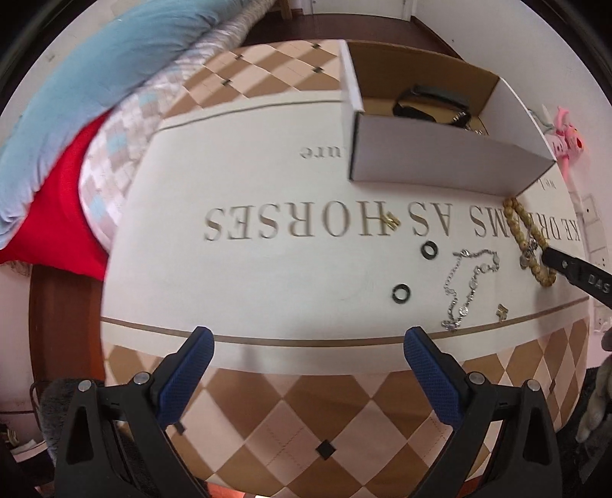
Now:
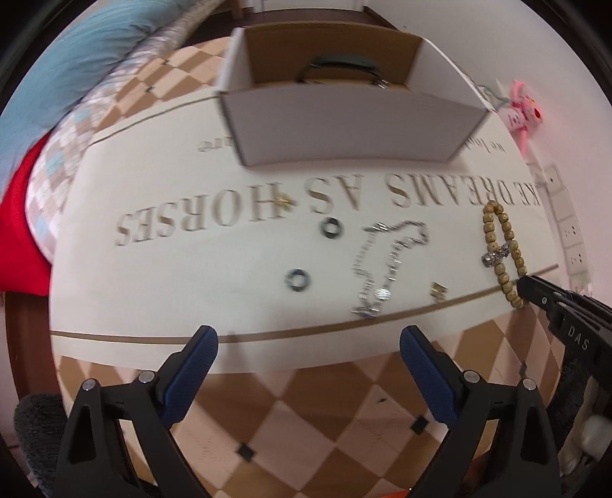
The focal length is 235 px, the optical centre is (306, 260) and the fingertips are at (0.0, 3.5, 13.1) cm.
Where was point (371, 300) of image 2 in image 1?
[456, 315]
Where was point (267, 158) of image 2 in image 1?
[374, 177]
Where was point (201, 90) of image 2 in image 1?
[290, 92]
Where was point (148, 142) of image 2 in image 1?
[236, 137]
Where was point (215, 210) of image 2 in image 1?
[324, 219]
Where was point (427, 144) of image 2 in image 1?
[504, 183]
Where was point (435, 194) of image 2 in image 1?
[504, 227]
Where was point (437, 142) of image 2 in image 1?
[511, 183]
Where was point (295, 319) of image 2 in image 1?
[395, 328]
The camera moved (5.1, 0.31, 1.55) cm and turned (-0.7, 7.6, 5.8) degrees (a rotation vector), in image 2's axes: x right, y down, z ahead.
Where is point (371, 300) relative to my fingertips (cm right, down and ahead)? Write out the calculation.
Same point in image 1: (456, 315)
Lens distortion: too large to triangulate
Estimated depth ≈ 14.1 cm
Right of the camera = (x - centre x) · depth / focal length = (371 - 306) · 14.1 / 235 = 3.9 cm
Down from the camera = (y - centre y) · depth / focal length = (300 - 260) · 14.1 / 235 = 2.4 cm
From the fingertips = (right, down, depth) - fingertips = (3.9, 2.4, 14.1) - (0.0, 3.5, 13.1) = (3.9, -1.1, 1.0) cm
Between the fingers? maybe
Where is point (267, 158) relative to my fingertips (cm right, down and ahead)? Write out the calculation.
Same point in image 1: (374, 177)
Lens distortion: too large to triangulate
Estimated depth ≈ 15.6 cm
Right of the camera ≈ -2.9 cm
Down from the camera ≈ -7.3 cm
From the fingertips = (right, down, depth) - fingertips = (-2.9, -7.3, 15.6) - (0.0, 3.5, 13.1) = (-2.9, -10.8, 2.5) cm
Between the fingers? no
